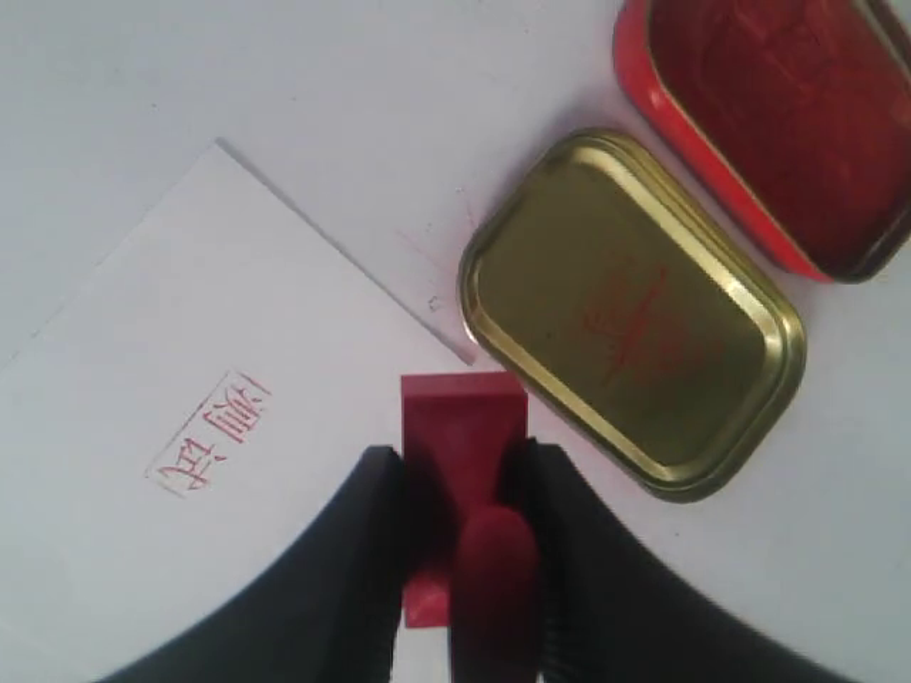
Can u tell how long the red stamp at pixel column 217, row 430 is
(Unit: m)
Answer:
About 0.04 metres.
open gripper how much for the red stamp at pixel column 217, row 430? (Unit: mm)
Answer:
About 18 millimetres.
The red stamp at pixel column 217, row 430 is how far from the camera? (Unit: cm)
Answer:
About 22 centimetres.
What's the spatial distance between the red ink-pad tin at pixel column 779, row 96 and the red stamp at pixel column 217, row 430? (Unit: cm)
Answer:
About 22 centimetres.
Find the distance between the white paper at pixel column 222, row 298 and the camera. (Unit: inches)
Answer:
About 8 inches.
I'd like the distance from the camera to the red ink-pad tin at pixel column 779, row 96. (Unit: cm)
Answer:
About 25 centimetres.
